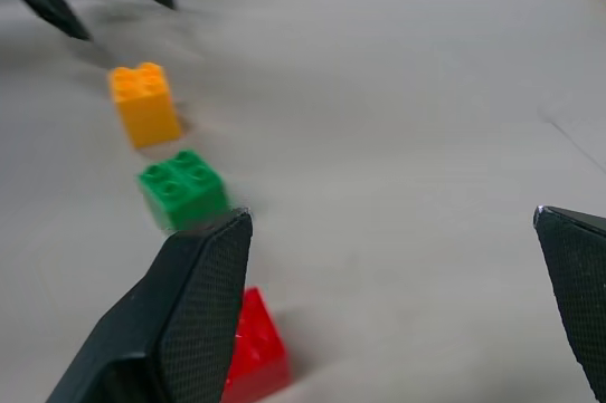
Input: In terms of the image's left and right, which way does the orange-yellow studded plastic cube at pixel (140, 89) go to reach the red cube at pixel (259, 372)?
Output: right
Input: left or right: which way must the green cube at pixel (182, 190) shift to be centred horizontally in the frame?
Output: right
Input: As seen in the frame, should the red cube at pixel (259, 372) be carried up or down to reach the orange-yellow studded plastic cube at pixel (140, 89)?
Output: up
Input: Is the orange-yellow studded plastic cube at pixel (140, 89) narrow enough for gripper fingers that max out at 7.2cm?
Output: yep
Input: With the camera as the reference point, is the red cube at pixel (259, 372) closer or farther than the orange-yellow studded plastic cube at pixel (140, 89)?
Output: closer
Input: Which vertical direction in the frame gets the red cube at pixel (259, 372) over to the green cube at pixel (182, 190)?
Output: up
